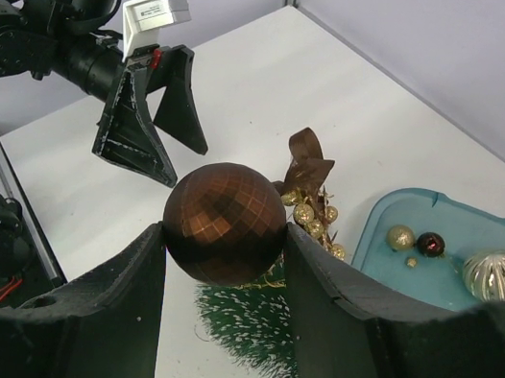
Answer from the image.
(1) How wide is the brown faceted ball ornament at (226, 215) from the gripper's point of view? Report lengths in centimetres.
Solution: 4.6 cm.
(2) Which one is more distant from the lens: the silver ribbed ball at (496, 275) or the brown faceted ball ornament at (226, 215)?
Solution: The silver ribbed ball.
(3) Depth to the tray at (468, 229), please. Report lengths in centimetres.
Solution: 52.2 cm.
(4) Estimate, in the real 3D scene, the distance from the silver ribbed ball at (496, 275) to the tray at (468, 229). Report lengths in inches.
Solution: 2.9 in.
